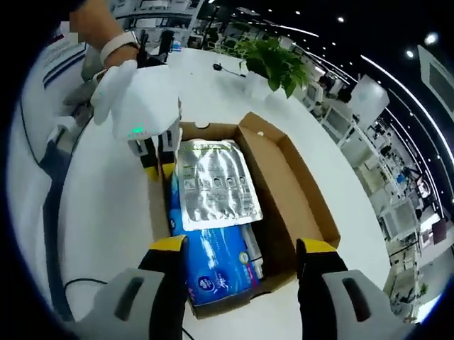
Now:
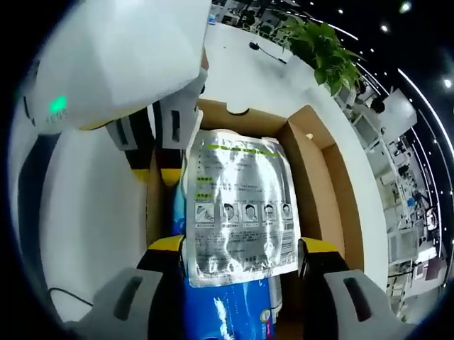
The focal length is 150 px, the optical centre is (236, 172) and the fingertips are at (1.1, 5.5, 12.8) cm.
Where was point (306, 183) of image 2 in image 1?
[255, 163]
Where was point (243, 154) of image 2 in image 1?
[210, 151]
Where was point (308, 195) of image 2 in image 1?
[258, 171]
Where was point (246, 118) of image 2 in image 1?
[209, 129]
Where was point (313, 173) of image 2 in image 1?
[262, 156]
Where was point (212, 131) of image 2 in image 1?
[189, 141]
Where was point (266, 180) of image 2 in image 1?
[226, 164]
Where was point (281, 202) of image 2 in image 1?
[238, 175]
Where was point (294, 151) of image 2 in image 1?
[245, 145]
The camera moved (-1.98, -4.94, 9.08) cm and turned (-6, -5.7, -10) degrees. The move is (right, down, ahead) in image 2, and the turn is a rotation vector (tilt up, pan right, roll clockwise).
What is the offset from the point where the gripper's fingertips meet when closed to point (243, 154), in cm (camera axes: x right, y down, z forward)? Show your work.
In image 1: (210, 151)
Lens distortion: small
Corrected for the turn = (210, 151) rotated by (6, 5.7, 10) degrees = (230, 132)
Disparity in y = 132 - 154 = -22 px
Pixels from centre = 132 - 172 = -40 px
Depth = (focal length · move down - pixels from centre · move ahead) / disparity = (150 · (-4.94) - (-40) · 9.08) / (-22) = (-741 - (-363.2)) / (-22) = -377.8 / (-22) = 17.2 cm
Right of the camera = (x - centre x) · depth / focal length = (243 - 236) · 17.2 / 150 = 0.8 cm
Down from the camera = (y - centre y) · depth / focal length = (154 - 172) · 17.2 / 150 = -2.1 cm
Offset = (right, down, depth) - fingertips = (0.8, -2.1, 17.2) - (1.1, 5.5, 12.8) = (-0.3, -7.6, 4.4) cm
Is that point where the fingertips would close? no
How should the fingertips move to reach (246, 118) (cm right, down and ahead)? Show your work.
In image 1: (209, 129)
Lens distortion: too large to triangulate
Depth by eye ≈ 17.8 cm
Right of the camera ≈ 1.2 cm
Down from the camera ≈ -6.7 cm
Offset = (right, down, depth) - fingertips = (1.2, -6.7, 17.8) - (1.1, 5.5, 12.8) = (0.1, -12.2, 5.0) cm
Is that point where the fingertips would close? no
